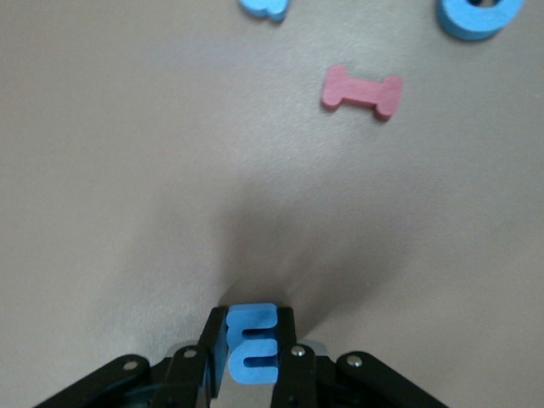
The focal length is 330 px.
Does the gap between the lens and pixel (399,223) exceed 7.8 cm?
Yes.
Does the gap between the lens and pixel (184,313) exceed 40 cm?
No.
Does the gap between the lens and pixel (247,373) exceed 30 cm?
No.
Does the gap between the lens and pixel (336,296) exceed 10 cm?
Yes.
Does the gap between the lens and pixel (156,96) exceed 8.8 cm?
Yes.
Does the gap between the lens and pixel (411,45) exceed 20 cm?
No.
